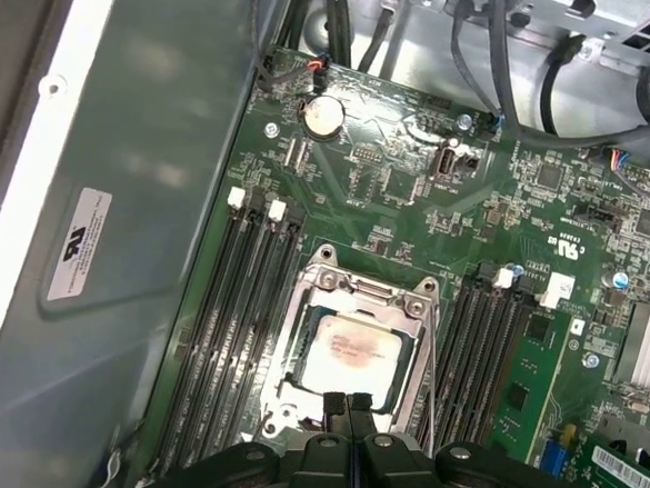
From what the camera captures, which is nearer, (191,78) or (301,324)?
(191,78)

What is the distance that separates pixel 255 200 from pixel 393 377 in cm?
11.1

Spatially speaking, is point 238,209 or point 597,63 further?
point 597,63

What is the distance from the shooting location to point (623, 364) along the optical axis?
0.225 meters

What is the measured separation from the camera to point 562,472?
0.705 ft

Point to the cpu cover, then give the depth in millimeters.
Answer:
[299,327], 223 millimeters

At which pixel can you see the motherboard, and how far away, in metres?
(413, 193), 0.229 metres

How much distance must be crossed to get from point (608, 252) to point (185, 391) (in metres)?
0.231

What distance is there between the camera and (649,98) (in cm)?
22.0

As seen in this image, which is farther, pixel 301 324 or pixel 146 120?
pixel 301 324

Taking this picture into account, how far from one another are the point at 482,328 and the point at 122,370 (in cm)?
17.1

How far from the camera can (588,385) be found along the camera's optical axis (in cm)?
22.9

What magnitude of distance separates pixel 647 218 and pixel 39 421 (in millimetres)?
282

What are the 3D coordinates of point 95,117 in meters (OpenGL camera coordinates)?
(-0.054, 0.030, -0.103)

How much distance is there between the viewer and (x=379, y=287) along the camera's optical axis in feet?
0.727

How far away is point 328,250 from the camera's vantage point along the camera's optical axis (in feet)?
0.747

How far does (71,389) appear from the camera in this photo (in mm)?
140

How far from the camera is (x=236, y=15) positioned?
17.6cm

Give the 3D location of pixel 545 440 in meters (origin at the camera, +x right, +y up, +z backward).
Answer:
(0.114, -0.102, -0.228)
